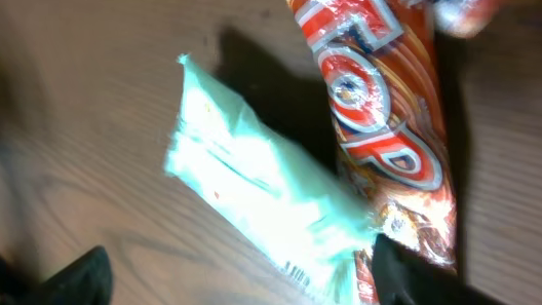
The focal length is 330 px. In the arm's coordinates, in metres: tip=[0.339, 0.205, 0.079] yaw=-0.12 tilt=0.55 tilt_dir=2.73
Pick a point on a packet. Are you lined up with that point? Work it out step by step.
Packet: pixel (250, 173)
Going straight down, the gripper lands at: (294, 205)
Error right in the image ≈ -0.020 m
Error up in the image ≈ 0.010 m
Image right, in the arm's axes = (cos(yaw), sin(yaw)) = (cos(-0.12), sin(-0.12)) = (0.993, -0.120)
Image up, in the arm's axes = (-sin(yaw), cos(yaw)) = (0.120, 0.993)
Move = error right × image right + error up × image up = -0.020 × (0.993, -0.120) + 0.010 × (0.120, 0.993) = (-0.019, 0.012) m
New position = tip + move = (0.339, 0.205) + (-0.019, 0.012) = (0.320, 0.217) m
Length of the move = √((-0.019)² + 0.012²) = 0.022 m
Lined up (within 0.02 m)? 0.022 ≥ 0.02, so no
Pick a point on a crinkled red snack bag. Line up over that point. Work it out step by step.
Crinkled red snack bag: pixel (357, 3)
Going straight down, the gripper lands at: (294, 205)
Error right in the image ≈ 0.016 m
Error up in the image ≈ 0.075 m
Image right, in the arm's axes = (cos(yaw), sin(yaw)) = (cos(-0.12), sin(-0.12)) = (0.993, -0.120)
Image up, in the arm's axes = (-sin(yaw), cos(yaw)) = (0.120, 0.993)
Move = error right × image right + error up × image up = 0.016 × (0.993, -0.120) + 0.075 × (0.120, 0.993) = (0.025, 0.073) m
New position = tip + move = (0.339, 0.205) + (0.025, 0.073) = (0.364, 0.278) m
Length of the move = √(0.025² + 0.073²) = 0.077 m
Already lined up (within 0.02 m)? 0.077 ≥ 0.02, so no
